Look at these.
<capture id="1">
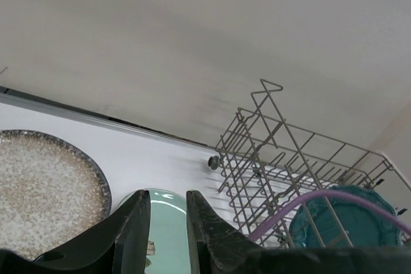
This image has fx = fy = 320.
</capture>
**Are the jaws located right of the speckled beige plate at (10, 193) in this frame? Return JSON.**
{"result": true}

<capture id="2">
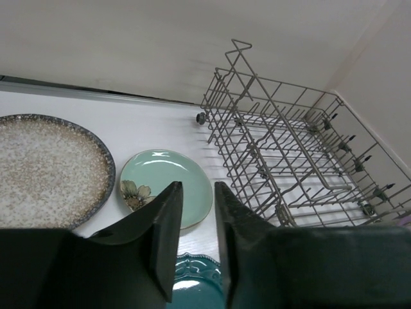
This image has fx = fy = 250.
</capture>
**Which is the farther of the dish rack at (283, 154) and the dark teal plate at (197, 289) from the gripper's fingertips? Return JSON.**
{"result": "dish rack"}

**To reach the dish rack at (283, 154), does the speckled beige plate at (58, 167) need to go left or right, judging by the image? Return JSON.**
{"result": "right"}

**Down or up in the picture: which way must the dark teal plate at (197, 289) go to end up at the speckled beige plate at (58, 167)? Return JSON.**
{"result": "up"}

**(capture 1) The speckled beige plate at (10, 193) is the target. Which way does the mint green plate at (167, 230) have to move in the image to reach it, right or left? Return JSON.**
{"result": "left"}

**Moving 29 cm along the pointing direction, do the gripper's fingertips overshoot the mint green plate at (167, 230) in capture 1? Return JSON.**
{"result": true}

